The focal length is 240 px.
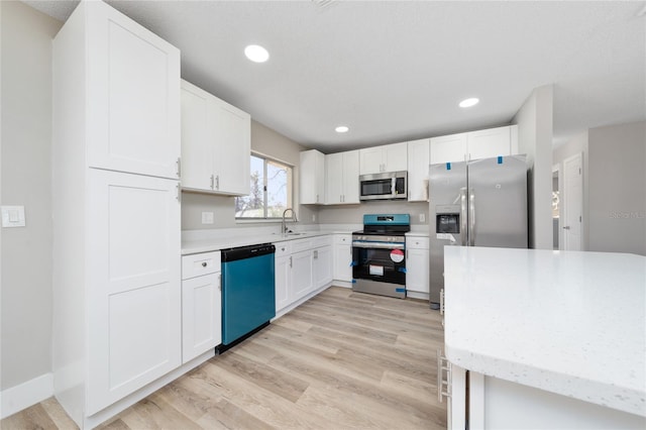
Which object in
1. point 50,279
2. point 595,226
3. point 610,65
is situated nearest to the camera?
point 50,279

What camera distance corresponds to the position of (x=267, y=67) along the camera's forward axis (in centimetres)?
200

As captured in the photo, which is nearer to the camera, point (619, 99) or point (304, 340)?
point (304, 340)

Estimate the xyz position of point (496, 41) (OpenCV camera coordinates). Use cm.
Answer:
(125, -125, 171)

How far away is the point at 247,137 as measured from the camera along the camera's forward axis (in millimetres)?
2527

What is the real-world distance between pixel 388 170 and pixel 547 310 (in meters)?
3.26

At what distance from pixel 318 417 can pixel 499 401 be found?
124 cm

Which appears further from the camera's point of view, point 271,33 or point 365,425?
point 271,33

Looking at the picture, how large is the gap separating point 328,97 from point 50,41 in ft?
6.73

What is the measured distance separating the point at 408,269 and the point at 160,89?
3205 mm

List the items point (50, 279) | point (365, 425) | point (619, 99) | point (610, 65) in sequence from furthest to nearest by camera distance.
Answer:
point (619, 99)
point (610, 65)
point (50, 279)
point (365, 425)

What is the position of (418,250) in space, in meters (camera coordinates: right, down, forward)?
(1.30, 0.49, 3.21)

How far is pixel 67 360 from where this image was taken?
1360 mm

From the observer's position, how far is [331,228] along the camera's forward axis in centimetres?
445

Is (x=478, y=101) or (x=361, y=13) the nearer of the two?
(x=361, y=13)

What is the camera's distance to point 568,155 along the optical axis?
4227 mm

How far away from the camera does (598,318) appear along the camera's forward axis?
52cm

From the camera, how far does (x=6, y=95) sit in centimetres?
134

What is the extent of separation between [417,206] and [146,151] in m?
3.49

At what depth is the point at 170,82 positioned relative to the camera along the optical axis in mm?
1593

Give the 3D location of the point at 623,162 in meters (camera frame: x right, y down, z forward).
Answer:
(4.37, -0.77, 3.43)

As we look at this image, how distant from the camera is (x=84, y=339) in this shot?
1.23m

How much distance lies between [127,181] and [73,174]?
0.28m
